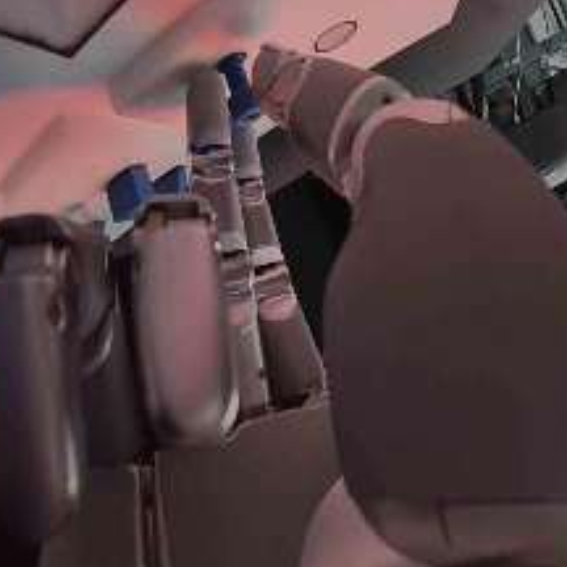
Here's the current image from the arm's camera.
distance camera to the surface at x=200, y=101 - 0.119 meters
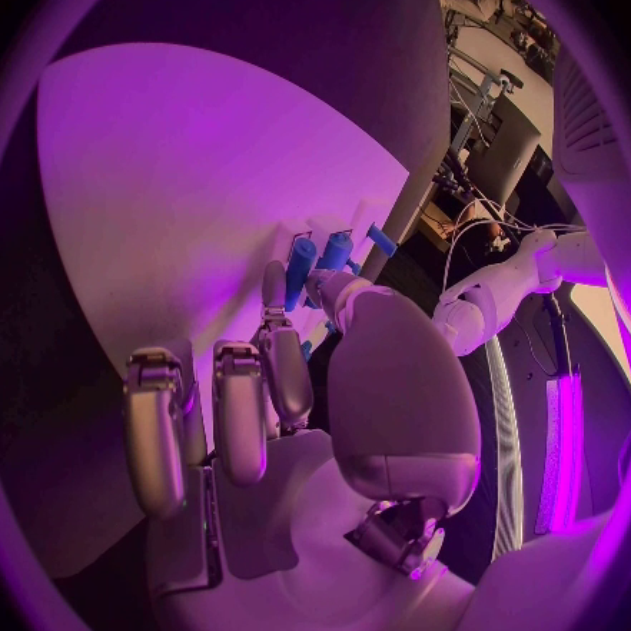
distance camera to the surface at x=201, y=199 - 0.068 meters
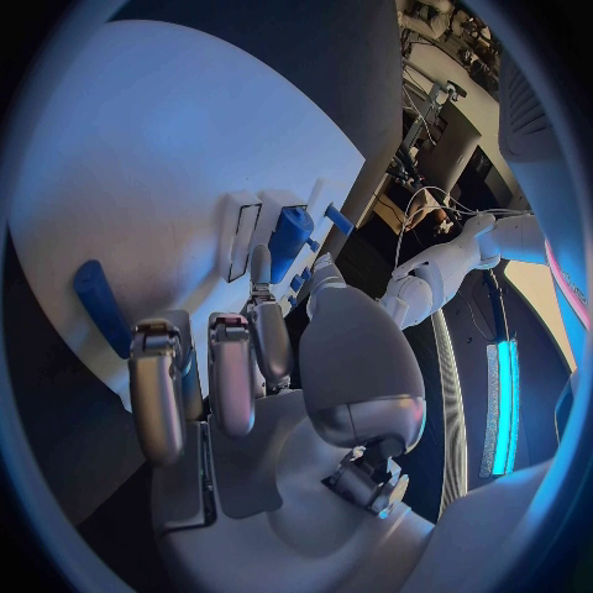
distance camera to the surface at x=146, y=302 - 0.080 meters
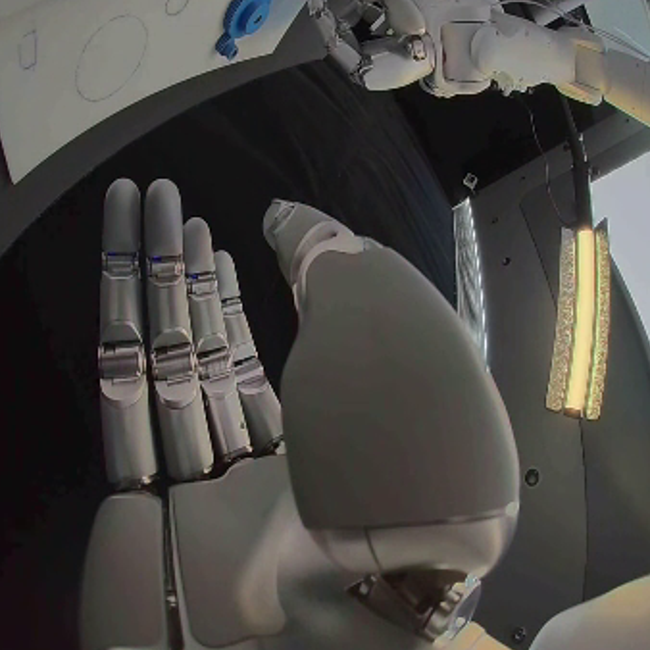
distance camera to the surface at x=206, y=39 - 0.179 meters
